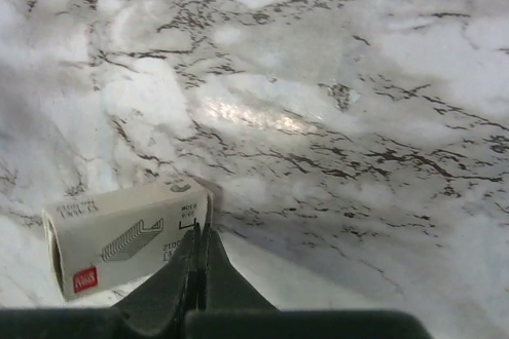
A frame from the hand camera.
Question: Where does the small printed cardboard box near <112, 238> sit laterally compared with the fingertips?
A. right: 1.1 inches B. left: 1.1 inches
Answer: B. left: 1.1 inches

